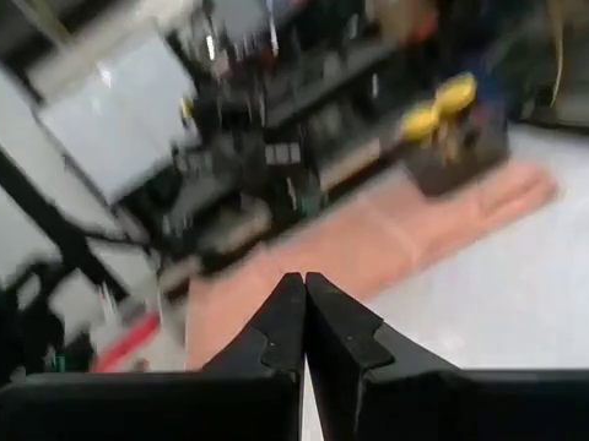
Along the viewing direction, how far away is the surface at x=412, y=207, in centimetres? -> 57.9 centimetres, roughly.
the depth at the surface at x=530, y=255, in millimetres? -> 397 millimetres from the camera.
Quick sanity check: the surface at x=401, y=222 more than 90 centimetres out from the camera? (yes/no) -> no
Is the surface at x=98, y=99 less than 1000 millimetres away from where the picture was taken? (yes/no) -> no
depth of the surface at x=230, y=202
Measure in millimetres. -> About 1070 millimetres.
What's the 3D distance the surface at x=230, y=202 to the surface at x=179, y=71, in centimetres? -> I'd say 227.7 centimetres.
